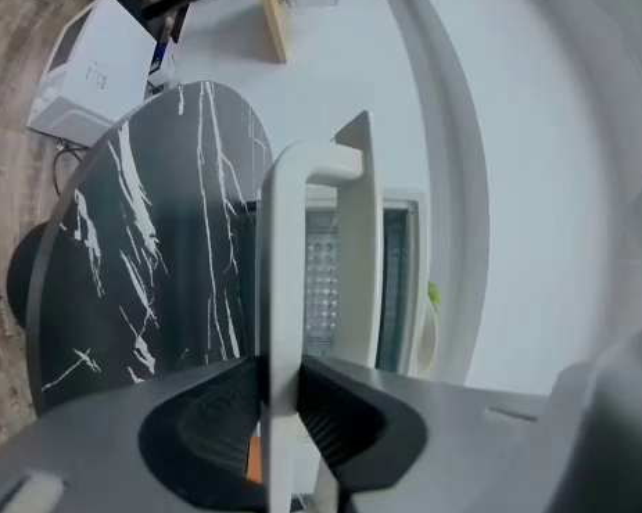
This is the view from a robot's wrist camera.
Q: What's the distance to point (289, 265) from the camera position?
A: Point (289, 265) sits about 93mm away.
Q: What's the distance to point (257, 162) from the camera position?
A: Point (257, 162) sits about 369mm away.
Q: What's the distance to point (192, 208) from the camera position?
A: Point (192, 208) sits about 158mm away.
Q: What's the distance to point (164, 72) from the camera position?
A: Point (164, 72) sits about 632mm away.
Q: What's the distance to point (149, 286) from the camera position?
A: Point (149, 286) sits about 107mm away.
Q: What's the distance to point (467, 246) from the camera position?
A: Point (467, 246) sits about 839mm away.
